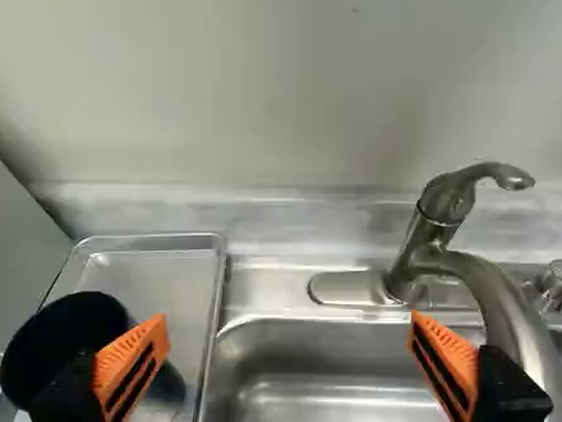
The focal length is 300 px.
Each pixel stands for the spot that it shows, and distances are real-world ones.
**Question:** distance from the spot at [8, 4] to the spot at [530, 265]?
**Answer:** About 70 cm apart.

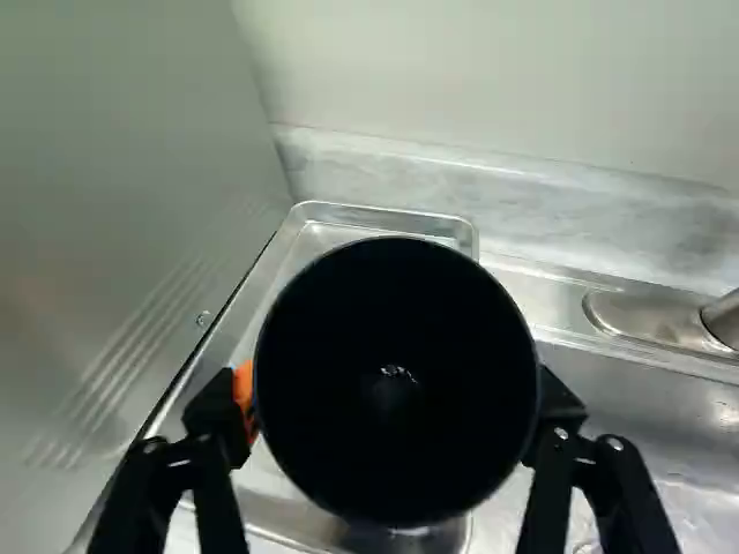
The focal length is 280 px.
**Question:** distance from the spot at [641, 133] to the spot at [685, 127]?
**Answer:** About 3 cm apart.

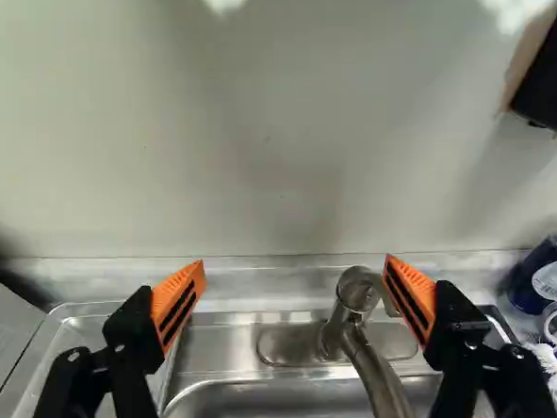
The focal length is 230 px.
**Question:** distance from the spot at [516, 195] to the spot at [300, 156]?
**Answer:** About 31 cm apart.

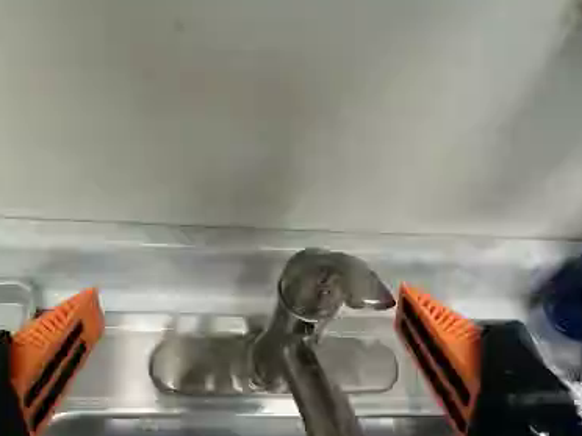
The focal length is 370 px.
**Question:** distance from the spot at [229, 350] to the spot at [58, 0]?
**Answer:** About 34 cm apart.

